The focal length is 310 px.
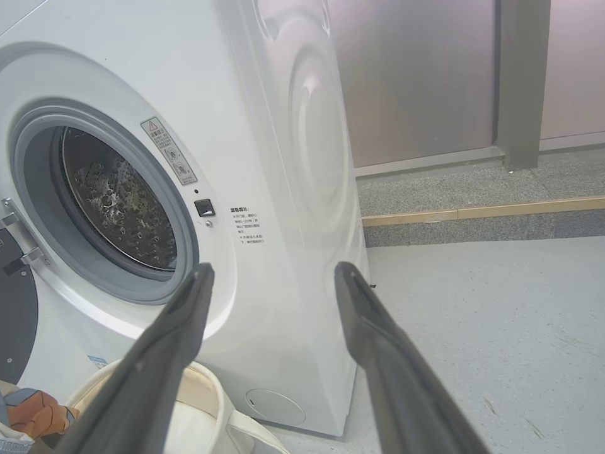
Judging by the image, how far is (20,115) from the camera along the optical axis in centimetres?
37.0

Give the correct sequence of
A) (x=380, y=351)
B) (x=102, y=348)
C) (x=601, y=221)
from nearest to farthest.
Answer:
(x=380, y=351), (x=102, y=348), (x=601, y=221)

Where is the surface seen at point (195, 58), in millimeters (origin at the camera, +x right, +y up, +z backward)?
(-96, 150, -267)

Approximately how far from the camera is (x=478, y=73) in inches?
40.20

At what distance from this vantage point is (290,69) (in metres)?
0.387

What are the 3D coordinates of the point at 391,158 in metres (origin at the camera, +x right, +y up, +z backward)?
(0.334, 0.260, -1.206)

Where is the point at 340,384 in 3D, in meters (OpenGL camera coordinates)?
(0.062, -0.264, -0.525)

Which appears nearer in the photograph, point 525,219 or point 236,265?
point 236,265

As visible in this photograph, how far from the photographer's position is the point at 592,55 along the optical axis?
0.925 metres

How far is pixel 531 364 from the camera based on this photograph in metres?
0.608

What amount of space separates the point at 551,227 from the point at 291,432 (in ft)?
2.784

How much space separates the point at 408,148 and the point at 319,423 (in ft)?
3.188

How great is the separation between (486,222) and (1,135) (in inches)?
42.99

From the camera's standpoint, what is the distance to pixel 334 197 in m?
0.551

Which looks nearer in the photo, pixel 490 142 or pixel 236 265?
pixel 236 265

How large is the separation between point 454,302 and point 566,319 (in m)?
0.210

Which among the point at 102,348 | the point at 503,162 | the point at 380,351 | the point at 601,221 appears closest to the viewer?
the point at 380,351

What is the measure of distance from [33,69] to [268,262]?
14.13 inches

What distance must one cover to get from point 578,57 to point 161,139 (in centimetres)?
120.6

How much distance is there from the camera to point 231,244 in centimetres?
37.6

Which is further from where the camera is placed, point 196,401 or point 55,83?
point 196,401

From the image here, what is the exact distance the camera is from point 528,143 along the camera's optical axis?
1.006 meters

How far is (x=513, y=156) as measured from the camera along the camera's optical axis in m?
1.029
